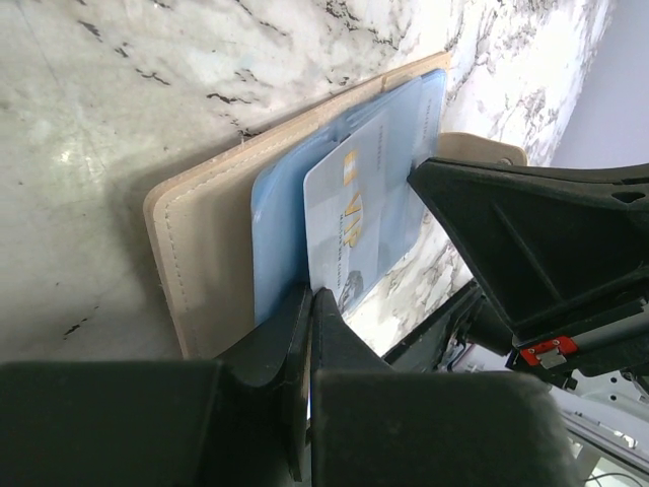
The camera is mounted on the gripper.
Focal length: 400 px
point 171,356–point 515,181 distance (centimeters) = 13.6
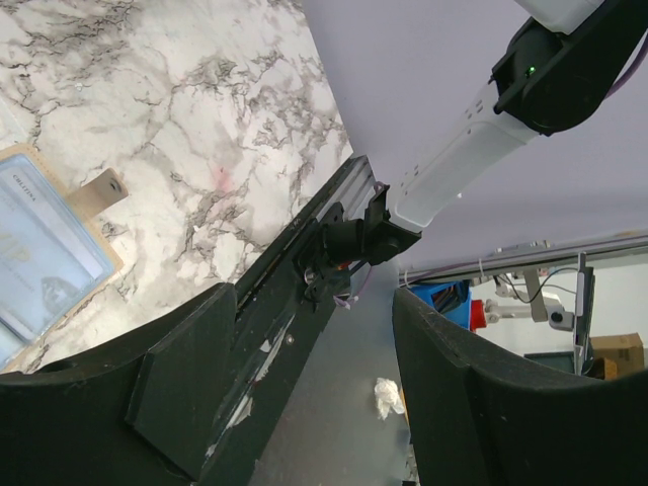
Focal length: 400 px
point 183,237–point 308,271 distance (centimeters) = 21.0
